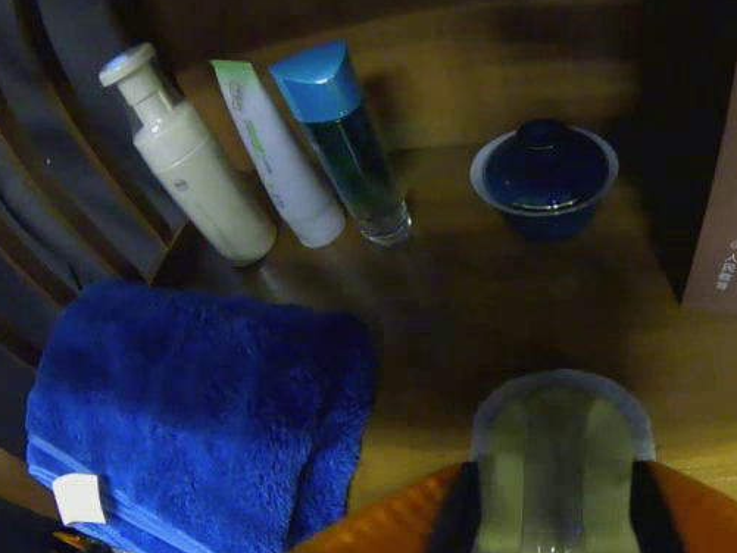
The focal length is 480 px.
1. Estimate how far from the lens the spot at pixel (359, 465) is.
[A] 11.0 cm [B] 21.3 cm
B
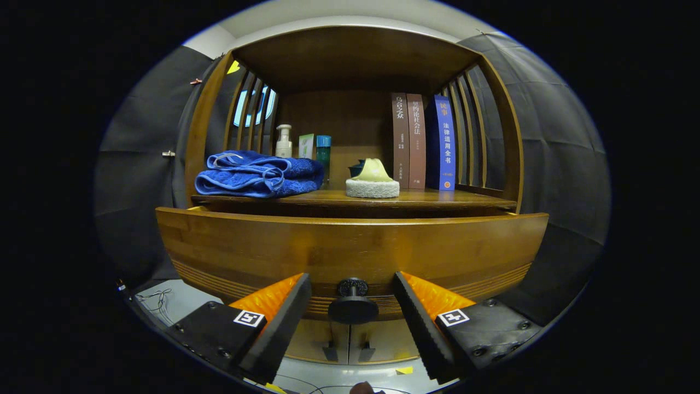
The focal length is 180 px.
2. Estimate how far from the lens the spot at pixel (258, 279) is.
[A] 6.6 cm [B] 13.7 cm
B
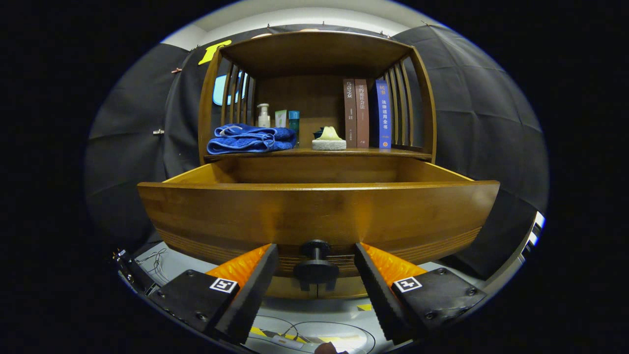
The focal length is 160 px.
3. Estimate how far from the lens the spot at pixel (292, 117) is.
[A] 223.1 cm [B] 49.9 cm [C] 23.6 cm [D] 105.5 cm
B
